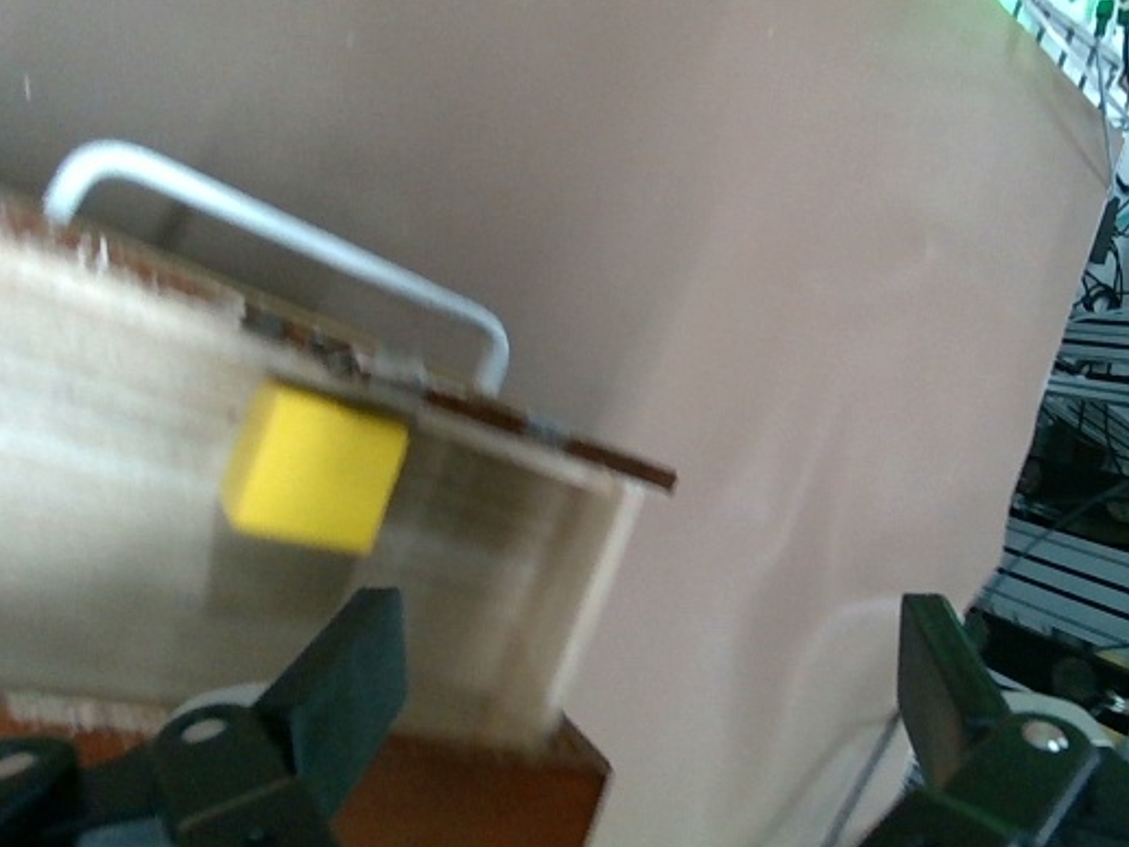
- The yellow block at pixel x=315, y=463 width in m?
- ~0.058 m
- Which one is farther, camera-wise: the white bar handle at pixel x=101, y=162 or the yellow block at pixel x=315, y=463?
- the white bar handle
